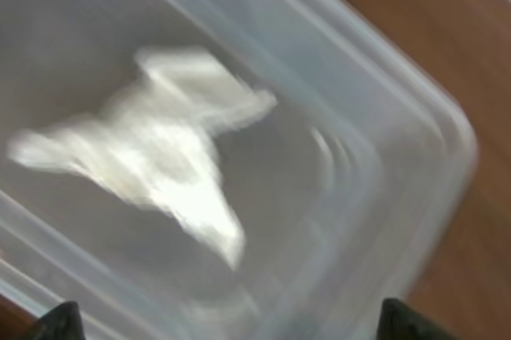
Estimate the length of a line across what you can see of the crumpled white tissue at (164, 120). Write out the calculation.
Physical size ≈ 11.7 cm
Edges: (125, 201), (200, 49)
Size in pixels = sqrt((200 - 125)^2 + (201 - 49)^2) = 169 px
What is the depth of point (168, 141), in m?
0.260
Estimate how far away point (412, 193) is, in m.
0.322
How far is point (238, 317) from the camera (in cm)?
28.6
